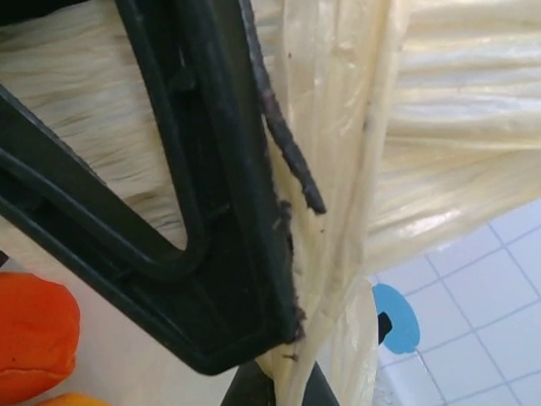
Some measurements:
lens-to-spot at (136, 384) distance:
336 millimeters
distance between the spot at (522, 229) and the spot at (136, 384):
415 millimeters
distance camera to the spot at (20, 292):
251 millimeters
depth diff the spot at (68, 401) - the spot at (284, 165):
192 millimeters
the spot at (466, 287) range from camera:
531 millimeters
